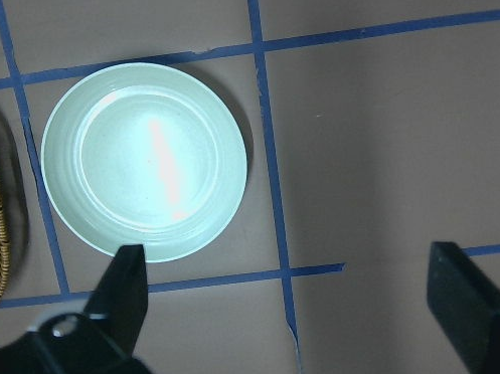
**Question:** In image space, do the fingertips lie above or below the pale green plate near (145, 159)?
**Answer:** below

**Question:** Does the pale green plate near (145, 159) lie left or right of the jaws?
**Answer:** left

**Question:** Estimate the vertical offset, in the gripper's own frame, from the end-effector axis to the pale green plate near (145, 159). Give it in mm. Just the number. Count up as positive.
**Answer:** -43

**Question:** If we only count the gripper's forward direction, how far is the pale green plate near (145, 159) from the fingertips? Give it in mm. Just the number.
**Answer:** 304

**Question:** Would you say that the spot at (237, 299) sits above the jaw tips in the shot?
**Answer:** no

